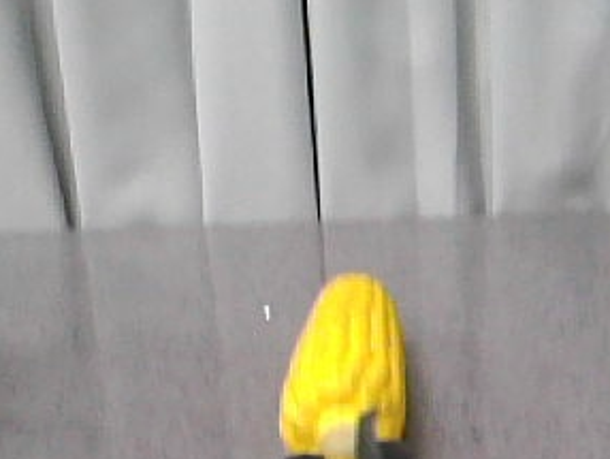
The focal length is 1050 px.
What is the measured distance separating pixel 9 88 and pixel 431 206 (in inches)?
13.01

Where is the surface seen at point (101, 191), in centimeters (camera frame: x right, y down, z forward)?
(-15.8, -3.0, 82.0)

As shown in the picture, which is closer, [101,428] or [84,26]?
[101,428]

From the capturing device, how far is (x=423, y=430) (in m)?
0.45

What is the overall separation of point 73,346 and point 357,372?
0.23 m

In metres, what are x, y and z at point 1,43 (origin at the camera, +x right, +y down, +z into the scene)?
(-0.226, -0.138, 0.791)

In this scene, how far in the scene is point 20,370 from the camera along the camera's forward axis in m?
0.55

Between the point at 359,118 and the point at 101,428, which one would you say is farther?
the point at 359,118

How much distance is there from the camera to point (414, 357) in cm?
53.1

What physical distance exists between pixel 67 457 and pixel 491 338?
226 millimetres

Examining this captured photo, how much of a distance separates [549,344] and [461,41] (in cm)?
29.6

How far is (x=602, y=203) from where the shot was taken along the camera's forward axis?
770 mm

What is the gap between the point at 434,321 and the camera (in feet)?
1.90

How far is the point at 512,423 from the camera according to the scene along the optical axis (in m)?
0.45

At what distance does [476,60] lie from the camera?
0.76 metres

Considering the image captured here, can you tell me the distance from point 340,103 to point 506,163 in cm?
13.0

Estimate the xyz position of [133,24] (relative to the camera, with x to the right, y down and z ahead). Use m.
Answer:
(-0.127, -0.152, 0.785)

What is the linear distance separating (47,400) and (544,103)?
41.6cm

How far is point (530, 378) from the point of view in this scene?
494 mm

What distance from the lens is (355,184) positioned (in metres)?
0.79
